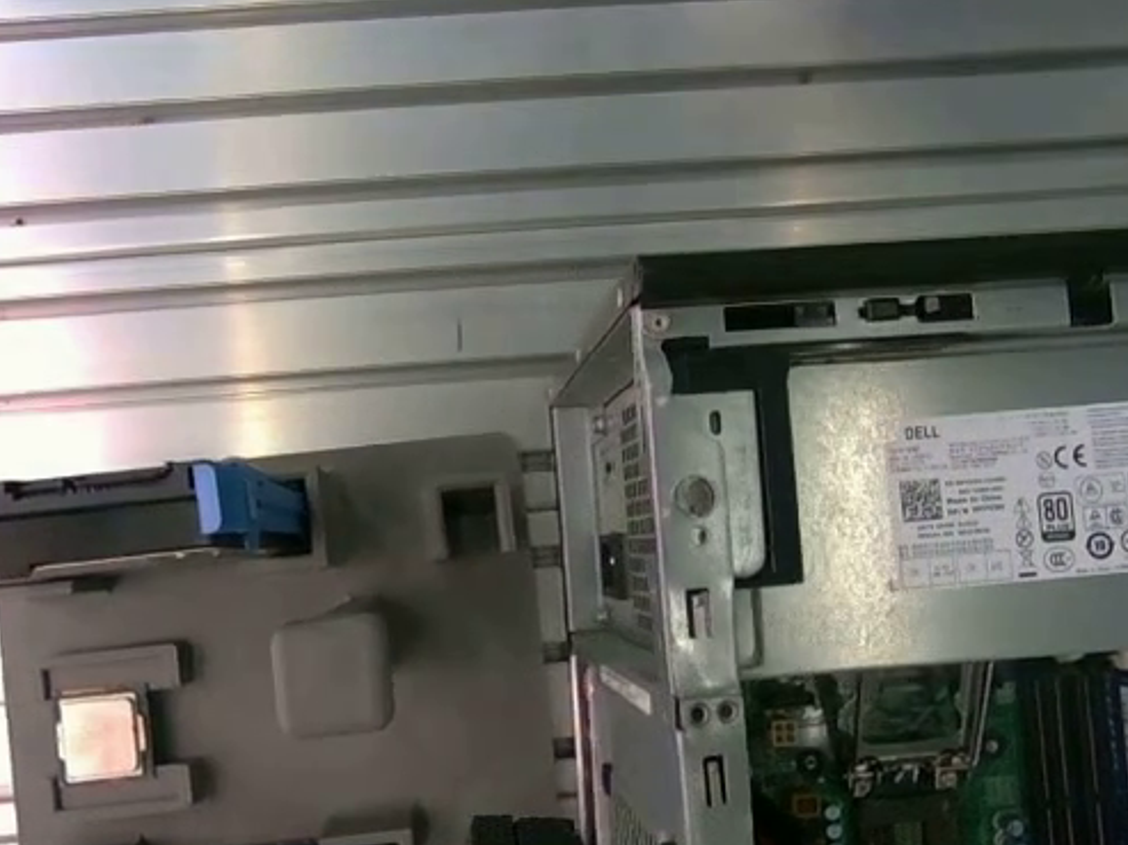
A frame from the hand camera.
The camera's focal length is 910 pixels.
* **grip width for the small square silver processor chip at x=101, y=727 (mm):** 34
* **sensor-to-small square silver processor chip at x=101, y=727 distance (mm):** 352
